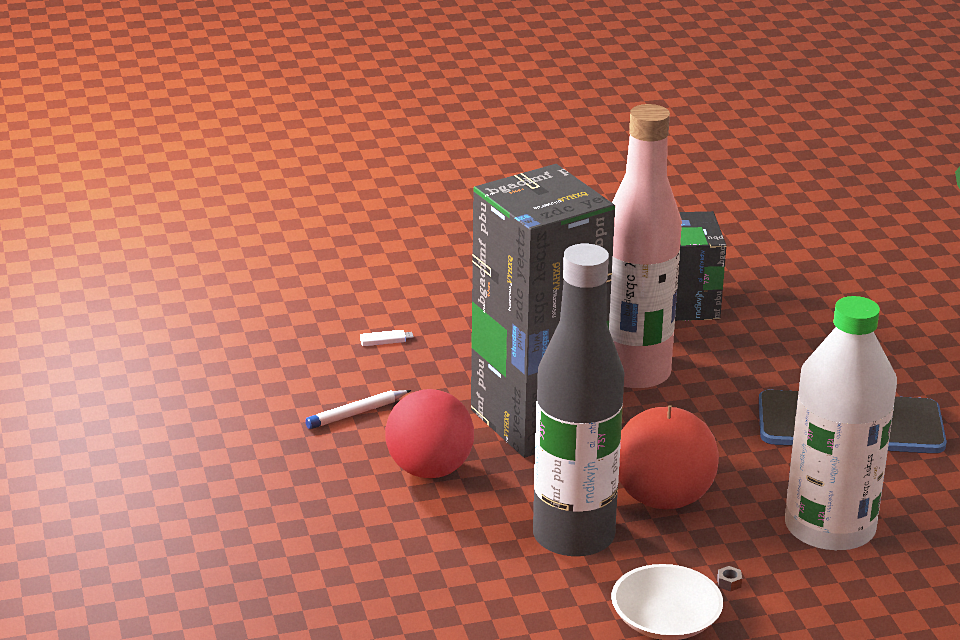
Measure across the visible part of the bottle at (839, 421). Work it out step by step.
True size ~ 6.5 cm
Edge pixels: (796, 416), (890, 429)
Apparent size = sqrt((890 - 796)**2 + (429 - 416)**2) = 95 px
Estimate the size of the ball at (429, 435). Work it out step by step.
True size ~ 6.5 cm
Edge pixels: (429, 389), (429, 477)
Apparent size = 477 - 389 = 88 px
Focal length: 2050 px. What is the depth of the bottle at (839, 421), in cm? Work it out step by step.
Distance from the camera = focal length * true size / apparent size = 2050 * 6.5 / 95 = 140.3 cm
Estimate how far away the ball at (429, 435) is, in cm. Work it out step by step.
Distance from the camera = focal length * true size / apparent size = 2050 * 6.5 / 88 = 151.4 cm
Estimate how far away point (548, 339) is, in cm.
152.5
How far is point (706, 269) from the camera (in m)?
1.72
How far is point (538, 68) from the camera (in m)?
2.18
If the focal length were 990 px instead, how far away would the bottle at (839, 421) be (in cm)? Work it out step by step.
Distance from the camera = focal length * true size / apparent size = 990 * 6.5 / 95 = 67.7 cm
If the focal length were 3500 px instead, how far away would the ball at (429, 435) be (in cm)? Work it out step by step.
Distance from the camera = focal length * true size / apparent size = 3500 * 6.5 / 88 = 258.5 cm
